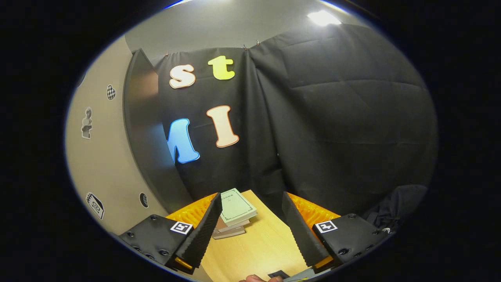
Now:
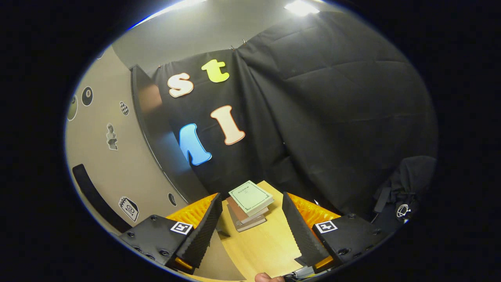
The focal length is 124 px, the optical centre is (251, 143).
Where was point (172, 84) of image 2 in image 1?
[174, 74]
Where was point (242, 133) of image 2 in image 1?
[236, 137]
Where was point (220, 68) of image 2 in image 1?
[227, 65]
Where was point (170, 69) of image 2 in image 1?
[176, 59]
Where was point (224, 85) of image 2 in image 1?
[228, 83]
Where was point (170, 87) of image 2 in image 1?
[172, 77]
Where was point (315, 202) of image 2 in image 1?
hidden
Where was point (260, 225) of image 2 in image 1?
[237, 236]
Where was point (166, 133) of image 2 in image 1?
[155, 125]
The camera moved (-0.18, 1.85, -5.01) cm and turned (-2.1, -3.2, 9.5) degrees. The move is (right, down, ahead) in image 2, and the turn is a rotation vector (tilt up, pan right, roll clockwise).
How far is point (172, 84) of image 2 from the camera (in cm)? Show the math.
Match in image 1: (174, 74)
Lens distortion: too large to triangulate
Depth by eye: about 66.5 cm
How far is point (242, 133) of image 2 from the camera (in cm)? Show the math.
Match in image 1: (236, 137)
Lens distortion: small
Corrected for the turn = (236, 137) rotated by (2.1, 3.2, -9.5) degrees = (242, 134)
Parallax in y = 134 - 133 = 1 px, too small to triangulate
Depth by eye: about 88.3 cm
